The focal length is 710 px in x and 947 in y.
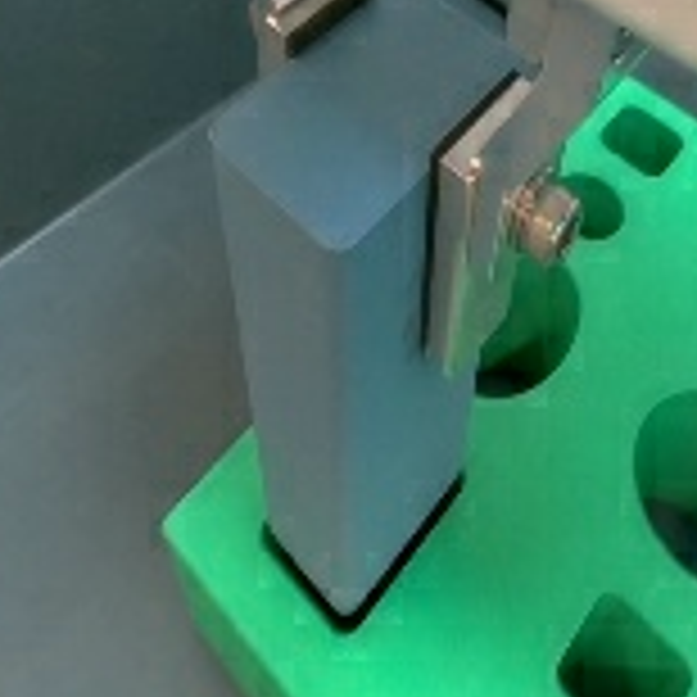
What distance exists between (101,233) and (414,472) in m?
0.20

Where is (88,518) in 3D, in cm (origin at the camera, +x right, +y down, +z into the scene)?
(-9.3, 4.6, 25.0)

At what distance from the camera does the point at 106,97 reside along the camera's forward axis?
315mm

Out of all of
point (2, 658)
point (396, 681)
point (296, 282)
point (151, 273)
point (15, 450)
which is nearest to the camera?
point (296, 282)

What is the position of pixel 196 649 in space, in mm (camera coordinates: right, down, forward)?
(-50, 74, 228)

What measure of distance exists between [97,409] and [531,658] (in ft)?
0.58

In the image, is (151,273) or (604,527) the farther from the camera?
(151,273)

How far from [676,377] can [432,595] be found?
98mm

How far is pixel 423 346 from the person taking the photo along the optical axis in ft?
0.46

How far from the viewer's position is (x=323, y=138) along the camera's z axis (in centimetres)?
11.8

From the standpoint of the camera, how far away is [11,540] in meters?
0.24

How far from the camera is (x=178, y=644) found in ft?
0.75

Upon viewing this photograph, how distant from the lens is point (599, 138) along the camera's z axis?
279mm

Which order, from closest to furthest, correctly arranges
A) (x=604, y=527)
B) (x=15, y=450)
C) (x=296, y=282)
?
(x=296, y=282) → (x=604, y=527) → (x=15, y=450)

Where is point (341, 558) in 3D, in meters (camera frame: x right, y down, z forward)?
(-0.002, 0.037, 0.164)

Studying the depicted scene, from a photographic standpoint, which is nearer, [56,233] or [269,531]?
[269,531]

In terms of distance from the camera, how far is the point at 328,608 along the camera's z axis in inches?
7.36

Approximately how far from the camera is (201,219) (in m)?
0.32

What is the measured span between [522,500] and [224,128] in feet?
0.40

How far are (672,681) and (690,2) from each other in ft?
0.51

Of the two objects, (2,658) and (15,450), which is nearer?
(2,658)

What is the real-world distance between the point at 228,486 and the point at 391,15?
11.0 cm

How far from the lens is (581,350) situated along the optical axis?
0.23 meters
